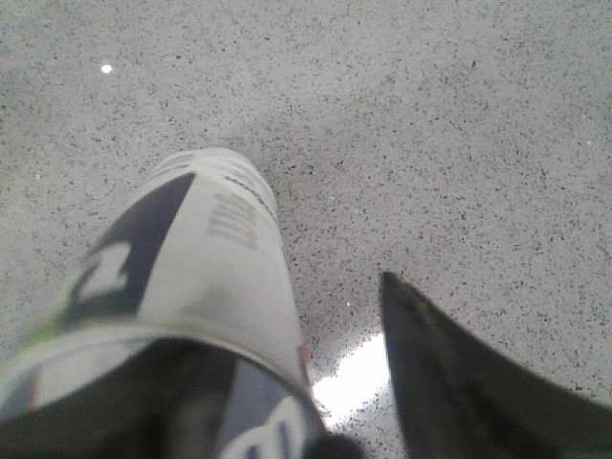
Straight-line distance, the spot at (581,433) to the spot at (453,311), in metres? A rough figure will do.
~0.25 meters

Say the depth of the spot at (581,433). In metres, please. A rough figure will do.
~0.06 meters

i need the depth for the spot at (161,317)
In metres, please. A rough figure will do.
~0.13 meters

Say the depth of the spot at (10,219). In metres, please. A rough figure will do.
~0.29 meters

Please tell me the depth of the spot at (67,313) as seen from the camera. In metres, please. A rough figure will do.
~0.14 meters

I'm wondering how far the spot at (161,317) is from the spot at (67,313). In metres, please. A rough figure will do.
~0.03 meters

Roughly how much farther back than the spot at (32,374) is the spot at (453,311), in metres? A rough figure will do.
~0.18 meters

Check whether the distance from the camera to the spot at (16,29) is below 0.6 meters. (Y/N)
Y

